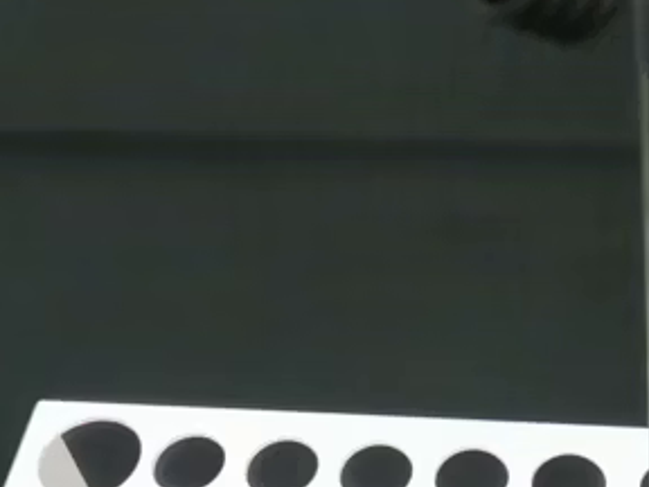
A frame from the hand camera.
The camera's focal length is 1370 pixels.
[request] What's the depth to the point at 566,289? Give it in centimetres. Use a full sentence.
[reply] The camera sees the point at 566,289 at a depth of 56.3 centimetres.
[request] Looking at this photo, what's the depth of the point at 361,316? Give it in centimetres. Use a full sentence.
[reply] The point at 361,316 appears at a camera distance of 56.9 centimetres.
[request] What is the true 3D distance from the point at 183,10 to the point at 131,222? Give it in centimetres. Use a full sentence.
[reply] Between the point at 183,10 and the point at 131,222, the distance is 14.9 centimetres.
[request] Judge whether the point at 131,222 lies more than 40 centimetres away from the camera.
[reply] Yes.
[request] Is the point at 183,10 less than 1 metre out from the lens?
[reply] Yes.
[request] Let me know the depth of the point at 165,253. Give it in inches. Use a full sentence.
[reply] The camera sees the point at 165,253 at a depth of 24.0 inches.
